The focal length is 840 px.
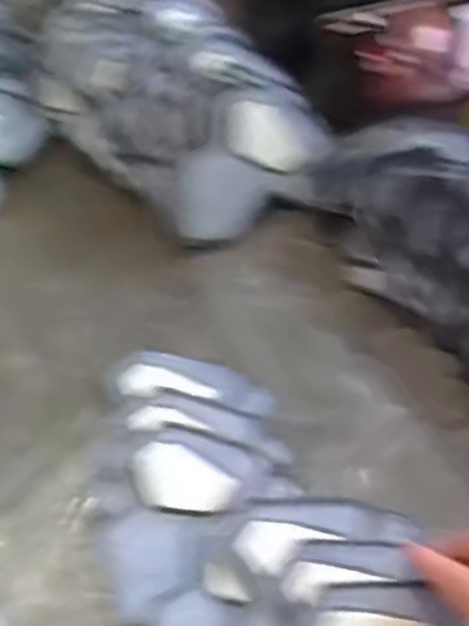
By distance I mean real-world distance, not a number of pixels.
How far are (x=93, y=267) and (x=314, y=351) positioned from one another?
176mm

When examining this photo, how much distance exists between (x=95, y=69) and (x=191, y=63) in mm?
77

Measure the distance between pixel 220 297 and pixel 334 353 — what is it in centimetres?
8.8

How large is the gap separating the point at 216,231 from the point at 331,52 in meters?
0.158

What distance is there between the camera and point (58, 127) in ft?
2.202

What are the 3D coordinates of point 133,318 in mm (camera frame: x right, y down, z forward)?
(-72, 3, 595)

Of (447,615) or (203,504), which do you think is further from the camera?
(203,504)

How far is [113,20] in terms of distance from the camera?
65.5 cm

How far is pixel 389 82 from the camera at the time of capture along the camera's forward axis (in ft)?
2.093

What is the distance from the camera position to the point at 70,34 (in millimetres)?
650

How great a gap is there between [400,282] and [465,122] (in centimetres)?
14.2

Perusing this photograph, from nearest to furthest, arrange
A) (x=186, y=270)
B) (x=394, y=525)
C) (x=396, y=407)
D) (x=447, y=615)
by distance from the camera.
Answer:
(x=447, y=615) < (x=394, y=525) < (x=396, y=407) < (x=186, y=270)

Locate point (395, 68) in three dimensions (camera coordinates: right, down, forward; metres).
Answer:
(0.119, -0.183, 0.636)

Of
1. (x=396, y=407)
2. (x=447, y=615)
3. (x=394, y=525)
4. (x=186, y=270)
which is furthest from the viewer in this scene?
(x=186, y=270)

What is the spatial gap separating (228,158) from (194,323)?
4.80 inches

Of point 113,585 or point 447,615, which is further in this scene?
point 113,585

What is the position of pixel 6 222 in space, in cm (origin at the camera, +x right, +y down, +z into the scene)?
(-18.2, -7.2, 66.2)

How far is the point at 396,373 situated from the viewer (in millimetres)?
551

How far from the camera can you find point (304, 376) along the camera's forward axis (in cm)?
56.1

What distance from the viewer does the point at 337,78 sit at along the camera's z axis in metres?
0.632

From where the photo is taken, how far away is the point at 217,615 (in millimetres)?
467

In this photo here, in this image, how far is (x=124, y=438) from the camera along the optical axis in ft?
1.747

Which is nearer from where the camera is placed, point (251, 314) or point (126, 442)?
point (126, 442)
